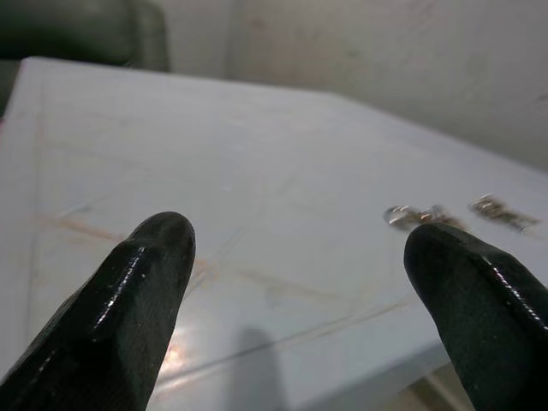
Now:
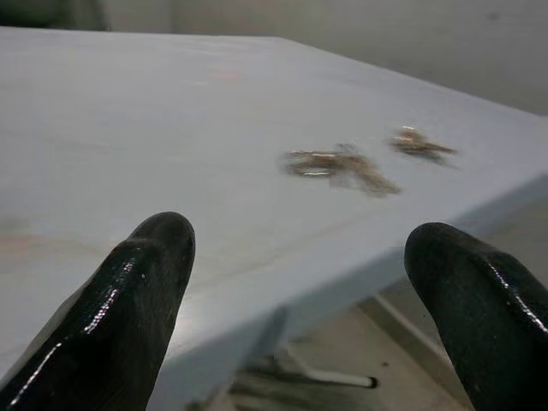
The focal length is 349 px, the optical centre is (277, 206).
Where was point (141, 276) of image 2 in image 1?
on the gripper
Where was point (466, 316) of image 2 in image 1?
on the gripper
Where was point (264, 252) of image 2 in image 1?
[398, 302]
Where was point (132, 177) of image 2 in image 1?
[258, 217]
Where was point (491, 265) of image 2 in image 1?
on the gripper
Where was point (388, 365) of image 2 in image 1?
out of view
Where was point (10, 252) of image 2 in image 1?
hidden
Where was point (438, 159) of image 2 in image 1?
[523, 227]
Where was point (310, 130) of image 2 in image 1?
[397, 187]
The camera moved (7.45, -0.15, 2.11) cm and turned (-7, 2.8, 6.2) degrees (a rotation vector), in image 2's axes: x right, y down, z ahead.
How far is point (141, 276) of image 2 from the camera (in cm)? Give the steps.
Same point in image 1: it moves with the camera, so can't triangulate
Estimated depth ≈ 6.8 cm
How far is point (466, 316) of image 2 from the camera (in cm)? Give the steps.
Same point in image 1: it moves with the camera, so can't triangulate
Estimated depth ≈ 7.4 cm
